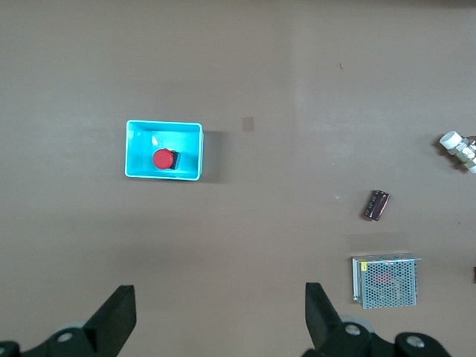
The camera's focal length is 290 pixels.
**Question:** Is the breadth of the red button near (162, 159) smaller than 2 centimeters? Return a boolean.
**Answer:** False

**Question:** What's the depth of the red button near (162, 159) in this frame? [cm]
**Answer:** 53.6 centimeters

